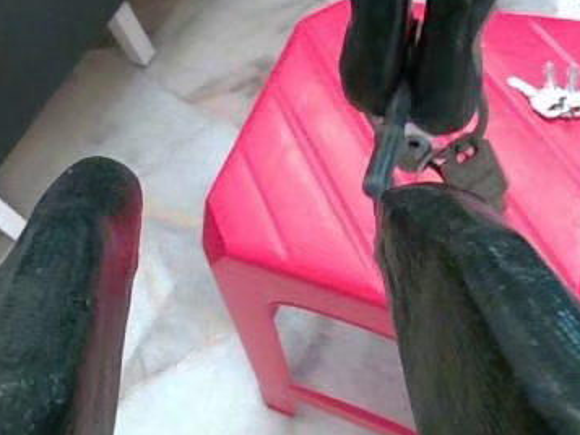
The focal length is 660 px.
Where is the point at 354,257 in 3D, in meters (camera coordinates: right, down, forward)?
(0.042, 0.026, 0.449)

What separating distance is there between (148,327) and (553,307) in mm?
922

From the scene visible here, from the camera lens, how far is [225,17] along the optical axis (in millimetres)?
1205

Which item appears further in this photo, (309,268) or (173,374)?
(173,374)

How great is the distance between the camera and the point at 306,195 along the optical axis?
47.6cm

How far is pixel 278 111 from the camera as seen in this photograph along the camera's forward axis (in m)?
0.517

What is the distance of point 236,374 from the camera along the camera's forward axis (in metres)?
0.891

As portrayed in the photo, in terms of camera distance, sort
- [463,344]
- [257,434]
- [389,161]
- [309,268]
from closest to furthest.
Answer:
[463,344], [389,161], [309,268], [257,434]

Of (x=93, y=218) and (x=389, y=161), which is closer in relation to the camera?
(x=93, y=218)

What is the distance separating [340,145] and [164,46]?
811mm

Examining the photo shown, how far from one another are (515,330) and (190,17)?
124.3 centimetres

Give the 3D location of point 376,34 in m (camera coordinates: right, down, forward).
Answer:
(0.017, -0.037, 0.134)

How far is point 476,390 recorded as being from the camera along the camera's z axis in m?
0.070

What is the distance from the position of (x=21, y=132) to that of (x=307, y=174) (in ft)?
1.807

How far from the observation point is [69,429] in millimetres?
56

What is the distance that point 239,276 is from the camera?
1.656ft

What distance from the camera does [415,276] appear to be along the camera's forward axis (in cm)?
8.8

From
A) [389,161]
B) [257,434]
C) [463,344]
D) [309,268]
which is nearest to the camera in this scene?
[463,344]

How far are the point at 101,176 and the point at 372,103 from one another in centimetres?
7.0

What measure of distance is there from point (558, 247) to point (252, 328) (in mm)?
292

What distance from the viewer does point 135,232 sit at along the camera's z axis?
9.5 centimetres

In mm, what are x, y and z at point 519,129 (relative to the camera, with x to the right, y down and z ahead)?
(155, -61, 467)

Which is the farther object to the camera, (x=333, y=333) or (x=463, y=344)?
(x=333, y=333)
